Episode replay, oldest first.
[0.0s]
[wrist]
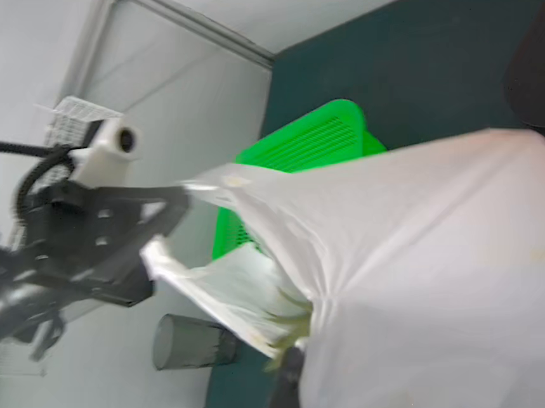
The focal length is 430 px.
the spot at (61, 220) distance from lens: 30.2 cm.
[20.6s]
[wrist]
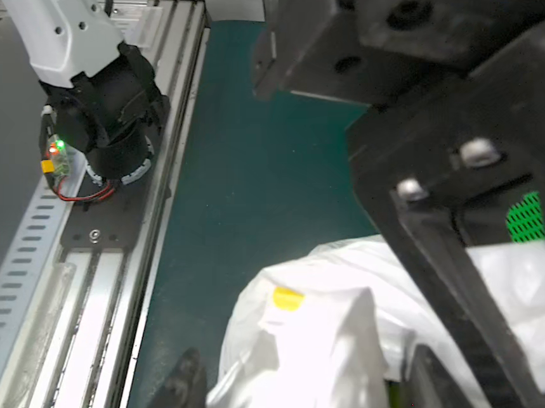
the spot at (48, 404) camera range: 39.0 cm.
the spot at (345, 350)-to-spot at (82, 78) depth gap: 26.1 cm.
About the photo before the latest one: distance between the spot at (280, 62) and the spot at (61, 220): 76.2 cm.
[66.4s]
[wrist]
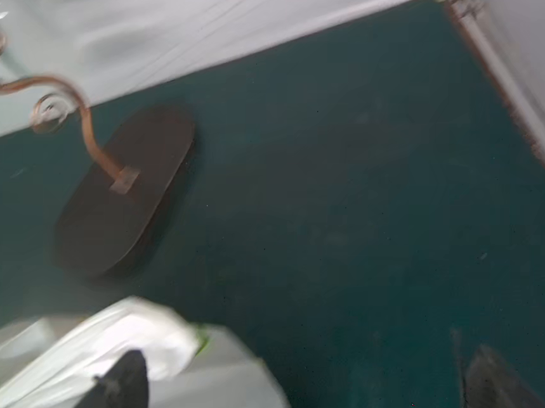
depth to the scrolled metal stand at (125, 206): 52.0 cm.
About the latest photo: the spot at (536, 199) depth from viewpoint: 40.6 cm.
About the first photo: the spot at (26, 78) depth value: 75.6 cm.
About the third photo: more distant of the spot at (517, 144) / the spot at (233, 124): The spot at (233, 124).
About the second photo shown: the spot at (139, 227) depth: 46.3 cm.
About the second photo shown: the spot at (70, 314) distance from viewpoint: 42.5 cm.
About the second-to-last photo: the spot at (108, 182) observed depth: 47.8 cm.
